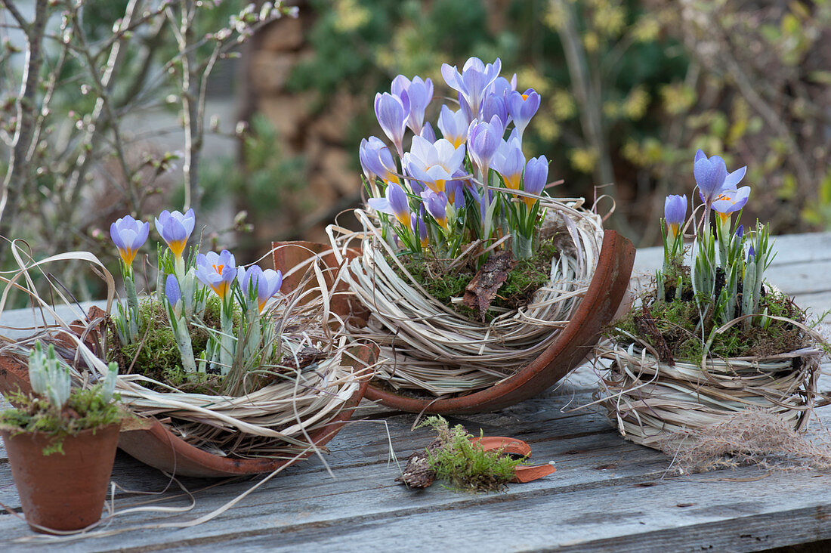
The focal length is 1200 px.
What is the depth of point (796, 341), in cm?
80.9
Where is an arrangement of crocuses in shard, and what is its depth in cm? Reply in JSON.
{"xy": [456, 164], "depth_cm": 82.4}
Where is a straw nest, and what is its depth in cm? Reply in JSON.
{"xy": [449, 335], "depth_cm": 86.6}
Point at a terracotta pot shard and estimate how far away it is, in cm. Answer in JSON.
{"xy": [535, 370], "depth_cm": 84.0}
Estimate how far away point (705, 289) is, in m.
0.827
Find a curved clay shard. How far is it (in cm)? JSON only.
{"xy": [504, 444], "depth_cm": 80.8}
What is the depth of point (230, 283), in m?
0.790
